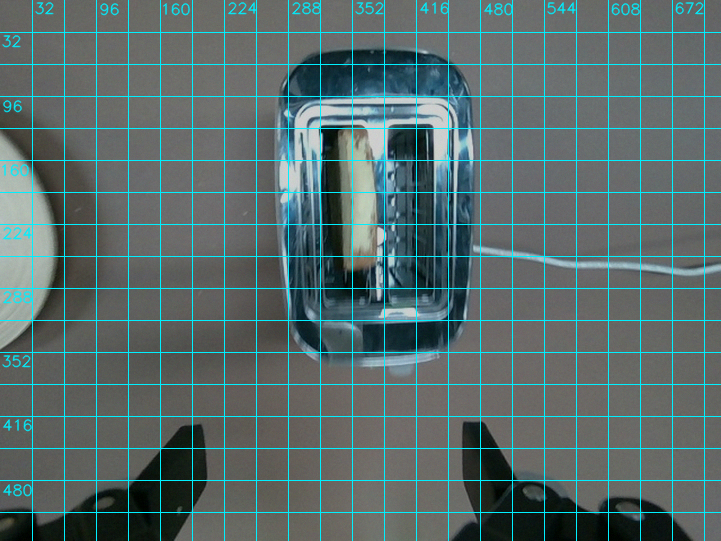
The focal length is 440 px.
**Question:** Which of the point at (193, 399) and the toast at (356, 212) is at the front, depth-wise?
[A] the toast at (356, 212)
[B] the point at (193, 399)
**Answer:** [A] the toast at (356, 212)

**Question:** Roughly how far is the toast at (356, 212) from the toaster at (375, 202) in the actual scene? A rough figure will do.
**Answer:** 15 millimeters

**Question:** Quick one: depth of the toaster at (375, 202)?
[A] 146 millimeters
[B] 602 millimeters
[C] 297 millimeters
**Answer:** [C] 297 millimeters

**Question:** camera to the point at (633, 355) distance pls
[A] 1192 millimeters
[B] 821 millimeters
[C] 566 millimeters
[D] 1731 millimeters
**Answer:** [C] 566 millimeters

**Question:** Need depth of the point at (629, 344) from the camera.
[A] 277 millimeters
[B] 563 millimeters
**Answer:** [B] 563 millimeters

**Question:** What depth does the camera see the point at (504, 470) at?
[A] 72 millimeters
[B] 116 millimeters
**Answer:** [B] 116 millimeters

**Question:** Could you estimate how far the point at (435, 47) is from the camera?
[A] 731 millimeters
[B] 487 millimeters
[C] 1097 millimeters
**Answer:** [B] 487 millimeters

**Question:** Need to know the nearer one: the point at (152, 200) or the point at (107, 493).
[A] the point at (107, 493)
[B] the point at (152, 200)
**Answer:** [A] the point at (107, 493)

